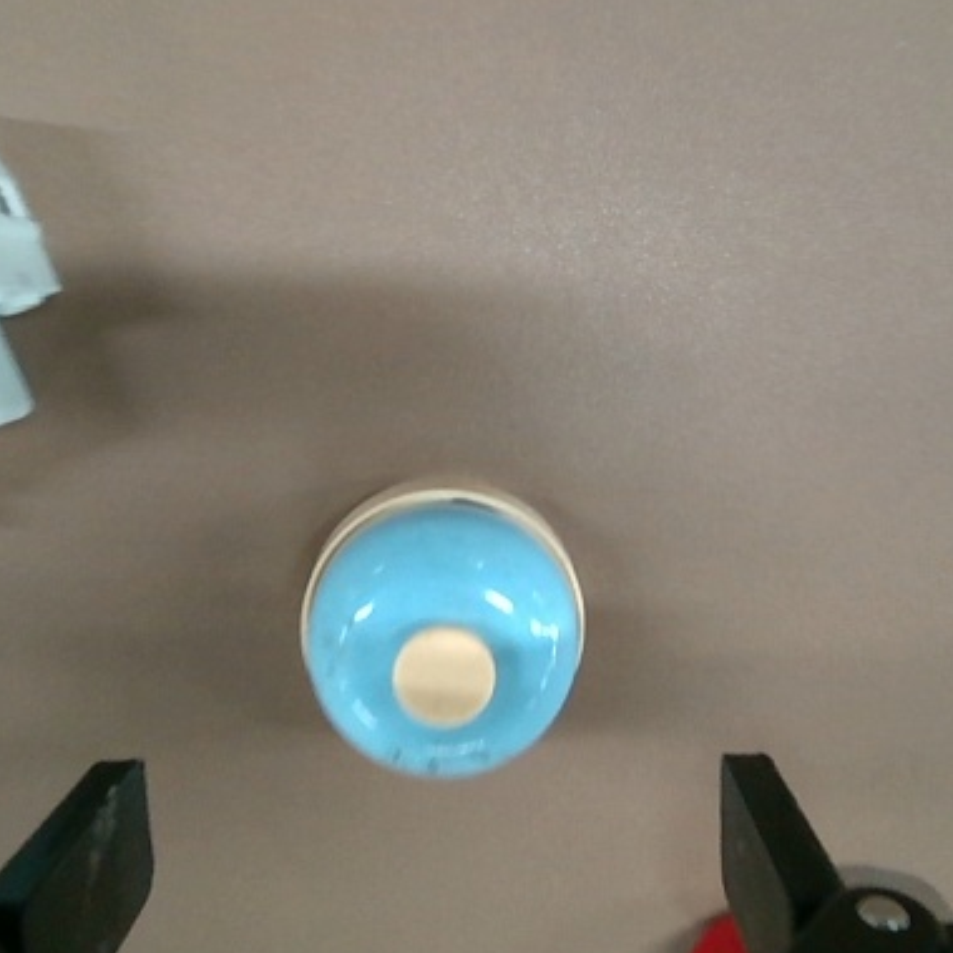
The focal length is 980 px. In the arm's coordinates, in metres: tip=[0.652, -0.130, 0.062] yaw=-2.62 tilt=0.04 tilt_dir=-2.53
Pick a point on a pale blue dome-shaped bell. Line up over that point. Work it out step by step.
Pale blue dome-shaped bell: at (446, 594)
Going straight down, the gripper lands at: (435, 712)
Error right in the image ~ 0.002 m
Error up in the image ~ 0.022 m
Image right, in the arm's axes = (cos(yaw), sin(yaw)) = (cos(-2.62), sin(-2.62)) = (-0.867, -0.498)
Image up, in the arm's axes = (-sin(yaw), cos(yaw)) = (0.498, -0.867)
Move = error right * image right + error up * image up = 0.002 * (-0.867, -0.498) + 0.022 * (0.498, -0.867) = (0.009, -0.020) m
Target = tip + move = (0.652, -0.130) + (0.009, -0.020) = (0.661, -0.150) m
Length of the move = sqrt(0.009**2 + (-0.020)**2) = 0.022 m
Lined up before moving (within 0.02 m)? 0.022 >= 0.02, so no
